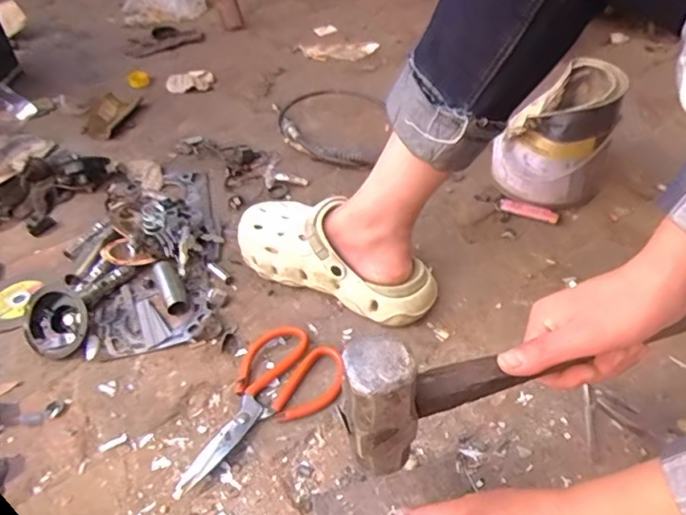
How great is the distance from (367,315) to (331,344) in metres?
0.05

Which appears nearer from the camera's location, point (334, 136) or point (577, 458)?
point (577, 458)

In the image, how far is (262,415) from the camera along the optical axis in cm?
53.1

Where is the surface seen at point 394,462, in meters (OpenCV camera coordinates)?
(0.034, 0.135, 0.357)

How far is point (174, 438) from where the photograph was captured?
52.8cm

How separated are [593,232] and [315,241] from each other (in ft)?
1.28

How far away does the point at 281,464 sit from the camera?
508 mm

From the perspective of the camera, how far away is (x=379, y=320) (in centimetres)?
61.4

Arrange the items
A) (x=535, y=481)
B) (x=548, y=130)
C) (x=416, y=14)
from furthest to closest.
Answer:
(x=416, y=14) > (x=548, y=130) > (x=535, y=481)

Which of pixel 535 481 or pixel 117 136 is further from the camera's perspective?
pixel 117 136

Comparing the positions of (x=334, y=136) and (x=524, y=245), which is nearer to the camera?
(x=524, y=245)

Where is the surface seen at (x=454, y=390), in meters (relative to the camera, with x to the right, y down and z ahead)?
(0.071, 0.084, 0.342)

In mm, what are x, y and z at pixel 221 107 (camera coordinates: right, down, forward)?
(-225, -278, 1000)

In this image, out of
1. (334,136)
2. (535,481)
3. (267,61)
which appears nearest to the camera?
(535,481)

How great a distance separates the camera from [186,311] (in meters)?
0.63

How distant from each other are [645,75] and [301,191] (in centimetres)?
76.7

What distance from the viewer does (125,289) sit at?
65.4 cm

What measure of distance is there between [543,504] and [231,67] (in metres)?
1.01

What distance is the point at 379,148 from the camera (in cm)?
86.2

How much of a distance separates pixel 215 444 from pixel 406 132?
0.35m

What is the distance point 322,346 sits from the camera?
1.920 ft

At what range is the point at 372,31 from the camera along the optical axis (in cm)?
124.5

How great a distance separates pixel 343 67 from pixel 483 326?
0.70 metres
